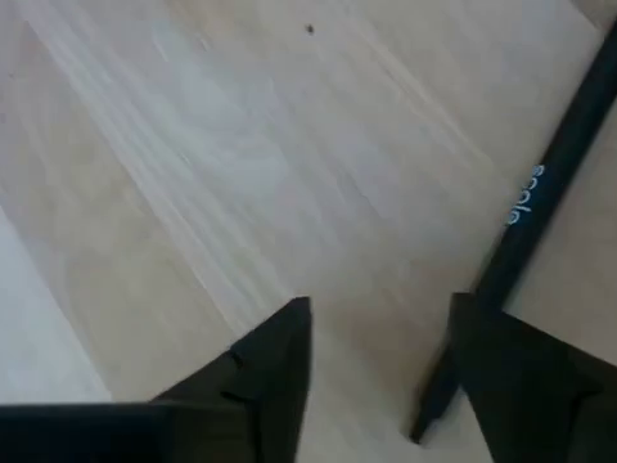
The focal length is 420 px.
Prompt: Camera-to-point at (228, 107) range (inches)? A rough figure will do.
Response: 5 inches or so.

Prompt: Camera-to-point at (21, 319) range (inches)? A rough figure will do.
Response: 6 inches or so.

Prompt: Camera-to-point at (89, 214) range (inches)? A rough figure will do.
Response: 6 inches or so.

